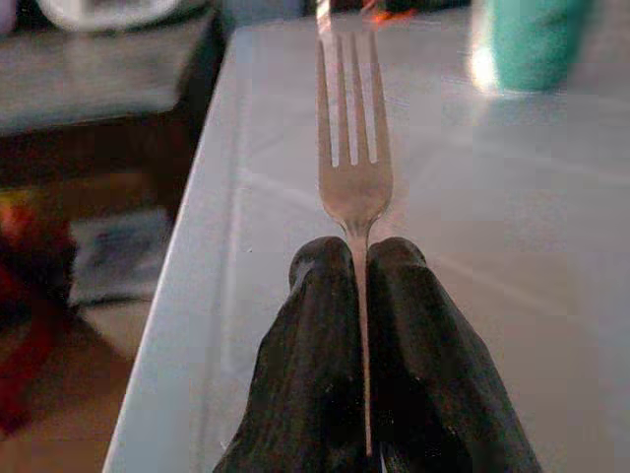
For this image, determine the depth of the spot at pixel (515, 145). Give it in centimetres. Around 24.0 centimetres
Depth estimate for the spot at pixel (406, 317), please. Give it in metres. Around 0.067 metres
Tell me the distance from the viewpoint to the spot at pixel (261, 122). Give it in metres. Around 0.313 metres
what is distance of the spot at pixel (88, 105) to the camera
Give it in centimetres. Around 40.4 centimetres
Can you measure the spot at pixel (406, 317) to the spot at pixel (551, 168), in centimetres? Around 19.4 centimetres
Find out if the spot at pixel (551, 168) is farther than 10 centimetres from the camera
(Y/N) Y
